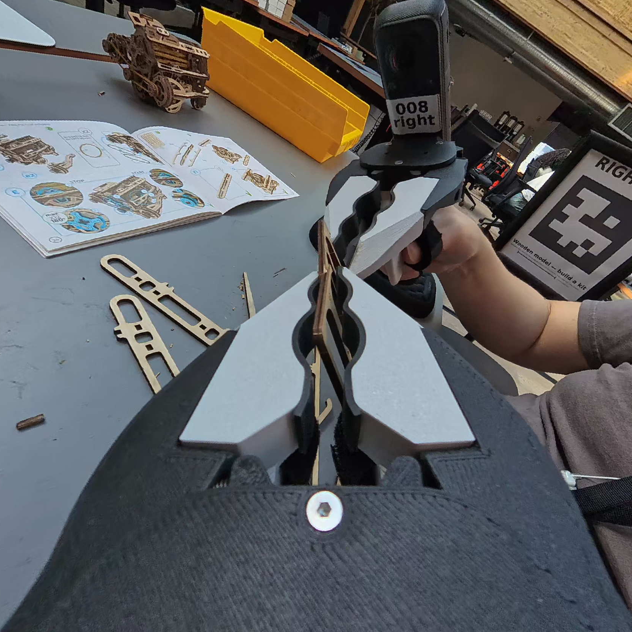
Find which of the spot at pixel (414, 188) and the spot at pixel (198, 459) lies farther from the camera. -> the spot at pixel (414, 188)
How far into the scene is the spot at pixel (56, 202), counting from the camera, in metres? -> 0.233 m
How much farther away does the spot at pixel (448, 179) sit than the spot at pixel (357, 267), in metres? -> 0.030 m
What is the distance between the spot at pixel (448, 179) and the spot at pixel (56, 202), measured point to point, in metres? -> 0.282 m
